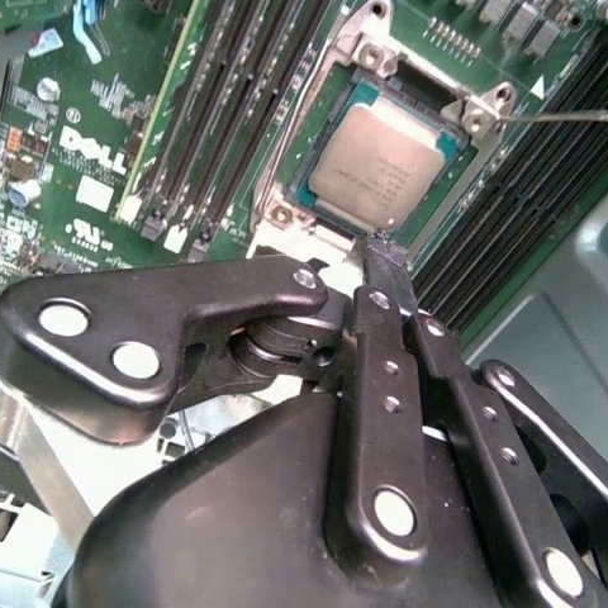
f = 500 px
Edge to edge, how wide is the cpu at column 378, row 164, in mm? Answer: I'd put it at 44 mm.
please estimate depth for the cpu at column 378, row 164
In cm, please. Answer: Around 19.3 cm.
